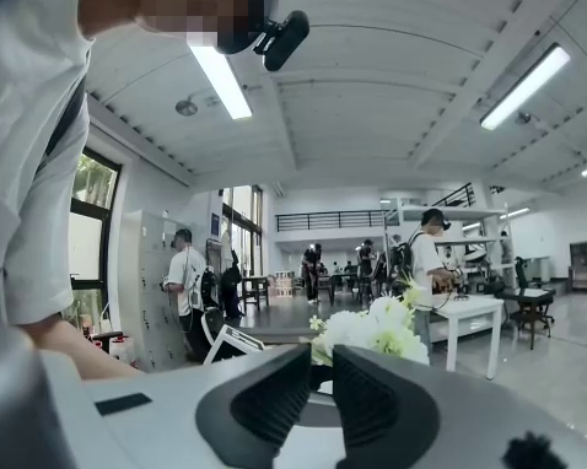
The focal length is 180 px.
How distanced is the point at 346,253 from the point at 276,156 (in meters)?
2.98

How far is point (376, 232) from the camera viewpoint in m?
4.43

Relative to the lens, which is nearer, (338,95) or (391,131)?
(338,95)

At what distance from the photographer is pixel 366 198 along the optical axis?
459.6cm

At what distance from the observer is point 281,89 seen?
1.68 m

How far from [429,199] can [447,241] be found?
166.56 inches

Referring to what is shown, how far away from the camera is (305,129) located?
2.29 meters

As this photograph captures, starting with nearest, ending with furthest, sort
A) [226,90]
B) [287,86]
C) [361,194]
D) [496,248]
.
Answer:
[226,90] < [287,86] < [496,248] < [361,194]

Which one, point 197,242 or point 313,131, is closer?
point 313,131

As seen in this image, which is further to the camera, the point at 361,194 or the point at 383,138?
the point at 361,194

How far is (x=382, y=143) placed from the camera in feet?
7.89

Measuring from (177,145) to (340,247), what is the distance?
405.9cm

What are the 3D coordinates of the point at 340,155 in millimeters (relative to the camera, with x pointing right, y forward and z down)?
(732, 2822, -1295)

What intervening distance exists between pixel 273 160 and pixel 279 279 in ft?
10.79

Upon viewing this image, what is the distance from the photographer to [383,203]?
4.49 metres

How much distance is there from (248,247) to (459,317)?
470.5 cm

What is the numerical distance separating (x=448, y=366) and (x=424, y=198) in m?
5.39

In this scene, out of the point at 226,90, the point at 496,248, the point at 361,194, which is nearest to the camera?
the point at 226,90

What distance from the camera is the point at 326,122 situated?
2131mm

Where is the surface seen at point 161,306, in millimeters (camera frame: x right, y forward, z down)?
(-1630, 1961, 825)

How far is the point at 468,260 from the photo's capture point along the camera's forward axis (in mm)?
1907

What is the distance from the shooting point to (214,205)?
13.441 feet

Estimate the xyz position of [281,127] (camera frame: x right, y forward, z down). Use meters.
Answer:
(-0.160, 2.007, -1.233)
